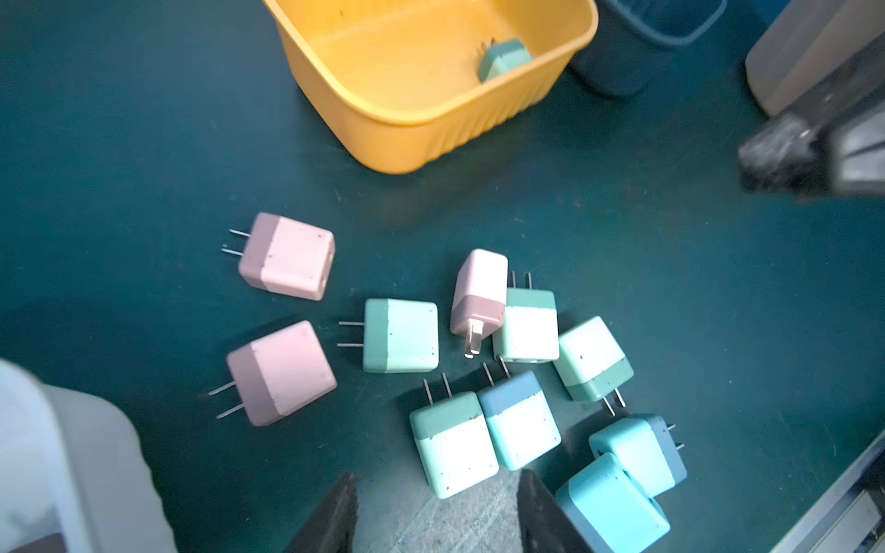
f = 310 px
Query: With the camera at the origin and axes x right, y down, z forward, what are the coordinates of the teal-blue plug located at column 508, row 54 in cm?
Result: (5.9, -18.5, 25.6)
